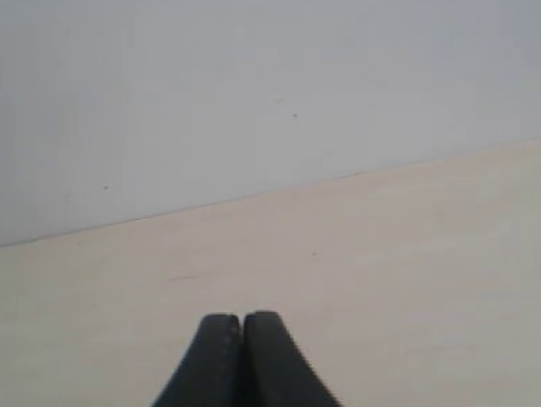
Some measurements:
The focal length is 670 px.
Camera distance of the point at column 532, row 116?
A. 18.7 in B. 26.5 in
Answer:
B.
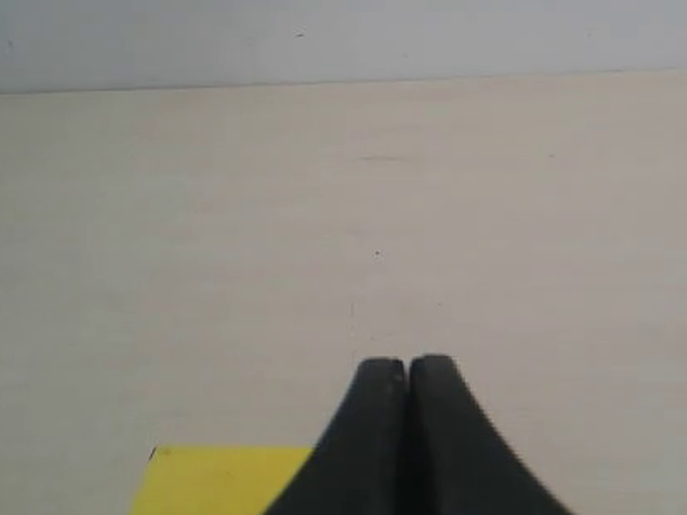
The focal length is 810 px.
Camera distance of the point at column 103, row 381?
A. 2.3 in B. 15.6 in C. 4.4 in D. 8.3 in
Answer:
B.
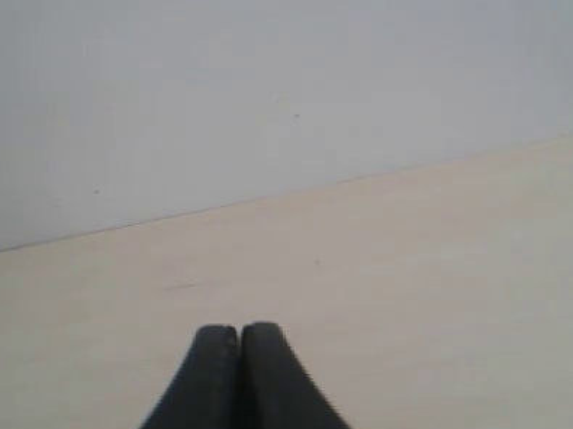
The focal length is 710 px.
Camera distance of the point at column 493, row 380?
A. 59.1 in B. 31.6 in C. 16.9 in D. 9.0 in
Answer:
C.
